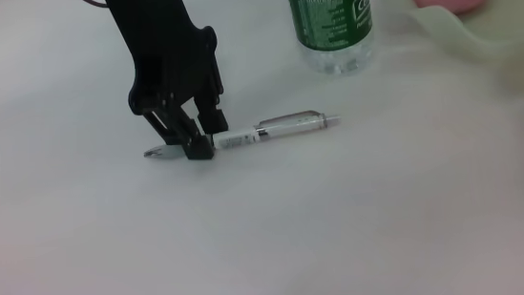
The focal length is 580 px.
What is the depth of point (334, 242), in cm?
35.1
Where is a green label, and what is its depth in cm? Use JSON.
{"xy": [331, 21], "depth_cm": 41.8}
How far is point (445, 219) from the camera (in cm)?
34.5
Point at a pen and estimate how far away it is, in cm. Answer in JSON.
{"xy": [304, 121], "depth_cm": 42.8}
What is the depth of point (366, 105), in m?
0.427
